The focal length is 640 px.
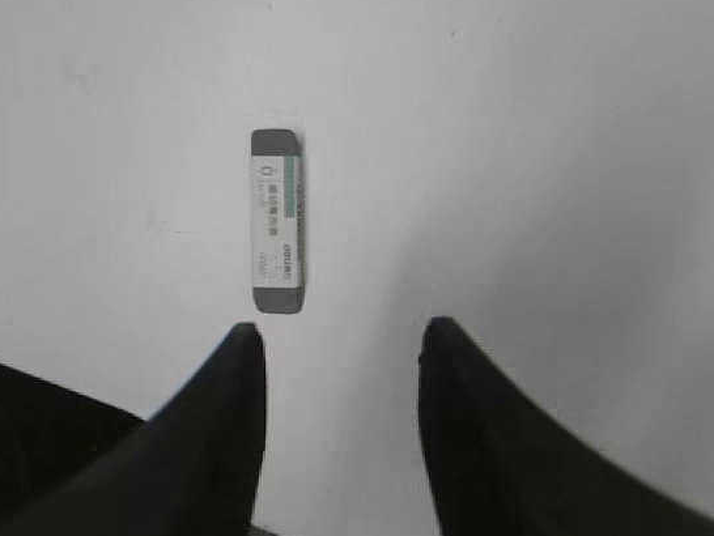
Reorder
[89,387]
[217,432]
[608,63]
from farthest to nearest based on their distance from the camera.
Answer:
[89,387] → [608,63] → [217,432]

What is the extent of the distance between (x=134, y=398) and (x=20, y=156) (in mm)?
91

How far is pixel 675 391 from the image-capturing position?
0.215m

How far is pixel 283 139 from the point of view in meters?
0.203

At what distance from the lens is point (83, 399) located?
0.227m

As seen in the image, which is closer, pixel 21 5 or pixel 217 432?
pixel 217 432

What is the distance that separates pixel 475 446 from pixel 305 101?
0.496 feet

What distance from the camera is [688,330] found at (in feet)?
0.694

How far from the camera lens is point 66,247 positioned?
21.9cm

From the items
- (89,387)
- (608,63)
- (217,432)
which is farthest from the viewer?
(89,387)

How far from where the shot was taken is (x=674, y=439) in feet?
0.712

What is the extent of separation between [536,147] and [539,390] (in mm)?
80

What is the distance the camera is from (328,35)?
0.678 feet

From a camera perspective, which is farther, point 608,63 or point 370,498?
point 370,498

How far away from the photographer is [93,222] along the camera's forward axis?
0.218 meters

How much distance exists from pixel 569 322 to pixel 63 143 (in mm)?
179

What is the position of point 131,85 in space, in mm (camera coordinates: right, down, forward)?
(-75, -61, 212)

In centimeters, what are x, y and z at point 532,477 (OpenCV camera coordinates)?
(1.9, 2.3, 7.3)

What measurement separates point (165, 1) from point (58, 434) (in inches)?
6.03

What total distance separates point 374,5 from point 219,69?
0.055 m

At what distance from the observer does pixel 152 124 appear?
21.3cm

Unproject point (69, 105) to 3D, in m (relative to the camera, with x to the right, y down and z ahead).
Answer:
(-0.096, -0.055, 0.213)
